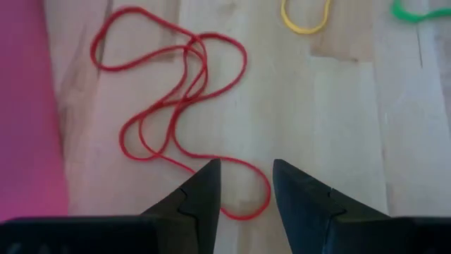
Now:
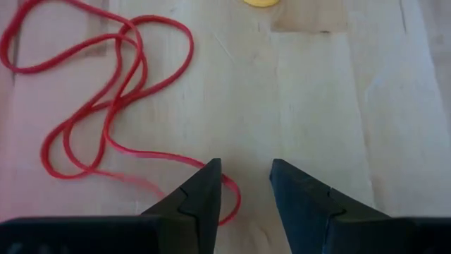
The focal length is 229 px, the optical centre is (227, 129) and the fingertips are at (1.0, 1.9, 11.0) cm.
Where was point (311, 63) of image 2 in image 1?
[341, 85]
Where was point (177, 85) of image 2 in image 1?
[230, 93]
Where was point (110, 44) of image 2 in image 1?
[178, 53]
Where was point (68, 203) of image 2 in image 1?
[138, 180]
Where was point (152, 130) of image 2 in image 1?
[208, 129]
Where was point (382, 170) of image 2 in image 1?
[394, 179]
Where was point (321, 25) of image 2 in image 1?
[352, 54]
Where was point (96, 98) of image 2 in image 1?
[167, 96]
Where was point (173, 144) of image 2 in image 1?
[225, 144]
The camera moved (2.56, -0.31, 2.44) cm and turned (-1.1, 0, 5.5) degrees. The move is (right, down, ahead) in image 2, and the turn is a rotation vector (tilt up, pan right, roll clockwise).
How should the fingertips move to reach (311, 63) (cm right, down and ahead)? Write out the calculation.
In image 1: (341, 85)
Lens distortion: small
With the camera's turn undone = (341, 85) rotated by (1.1, 0, -5.5) degrees = (337, 70)
Shift in x = 337 − 311 = 26 px
Pixels from centre = 337 − 227 = 110 px
Depth = (focal length × move right − pixels from centre × move ahead) / shift = (229 × 2.56 − 110 × 2.44) / 26 = (586.24 − 268.4) / 26 = 317.84 / 26 = 12.2 cm
Right of the camera = (x − centre x) × depth / focal length = (311 − 227) × 12.2 / 229 = 4.5 cm
Down from the camera = (y − centre y) × depth / focal length = (63 − 129) × 12.2 / 229 = -3.5 cm
Offset = (right, down, depth) − fingertips = (4.5, -3.5, 12.2) − (1.0, 1.9, 11.0) = (3.5, -5.4, 1.2) cm
Between the fingers? no
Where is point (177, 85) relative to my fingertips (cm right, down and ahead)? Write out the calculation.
In image 1: (230, 93)
Lens distortion: small
With the camera's turn undone = (230, 93) rotated by (1.1, 0, -5.5) degrees = (226, 88)
Shift in x = 226 − 177 = 49 px
Pixels from centre = 226 − 227 = -1 px
Depth = (focal length × move right − pixels from centre × move ahead) / shift = (229 × 2.56 − (-1) × 2.44) / 49 = (586.24 − (-2.44)) / 49 = 588.68 / 49 = 12.0 cm
Right of the camera = (x − centre x) × depth / focal length = (177 − 227) × 12.0 / 229 = -2.6 cm
Down from the camera = (y − centre y) × depth / focal length = (85 − 129) × 12.0 / 229 = -2.3 cm
Offset = (right, down, depth) − fingertips = (-2.6, -2.3, 12.0) − (1.0, 1.9, 11.0) = (-3.6, -4.2, 1.0) cm
Between the fingers? no
